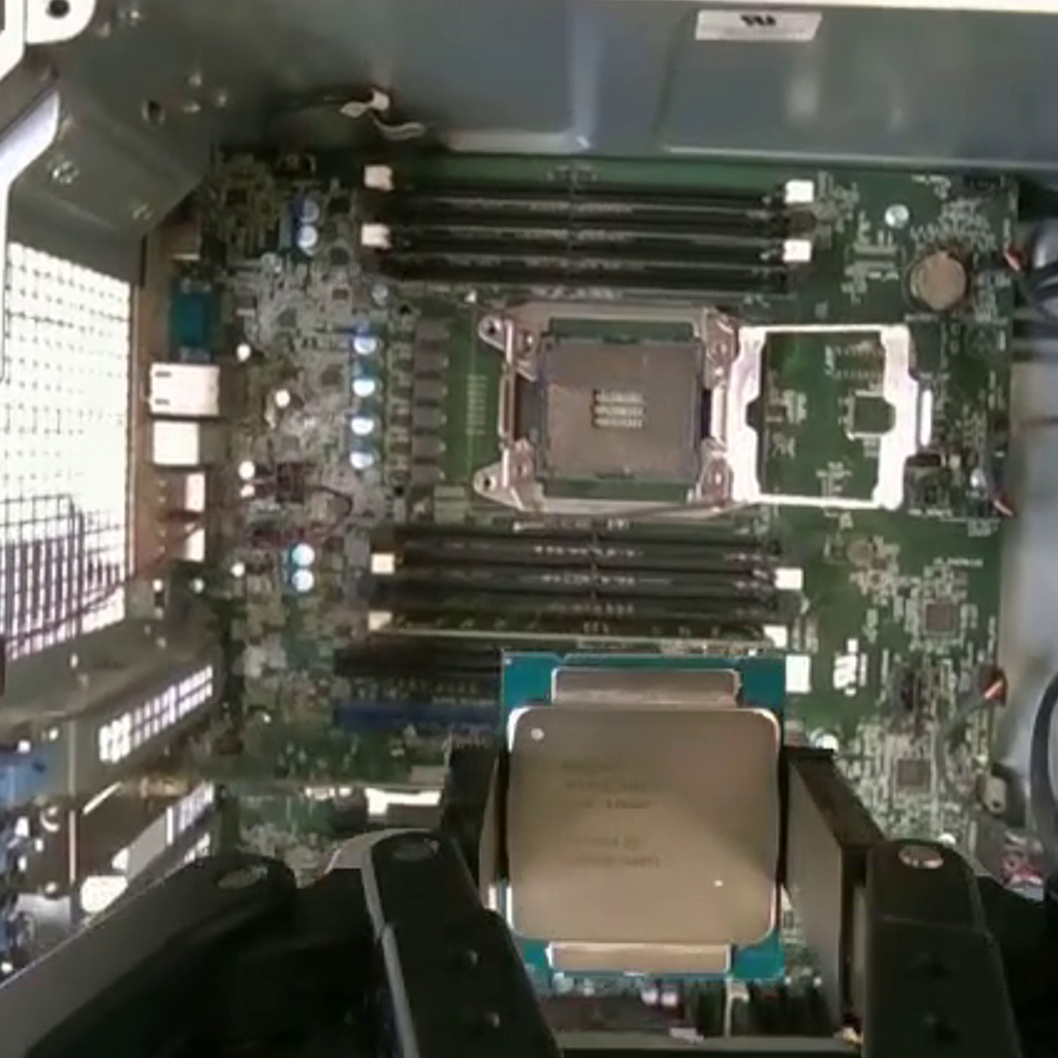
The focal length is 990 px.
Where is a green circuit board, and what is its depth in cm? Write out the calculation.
Pixel: (889, 587)
Opposite edges: (243, 507), (1004, 507)
Apparent size = 1004 − 243 = 761 px
True size ≈ 27.6 cm
Distance = focal length × true size ÷ apparent size = 990 × 27.6 ÷ 761 = 35.9 cm
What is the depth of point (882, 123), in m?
0.318
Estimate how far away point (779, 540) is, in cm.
36.2
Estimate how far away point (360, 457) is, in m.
0.354
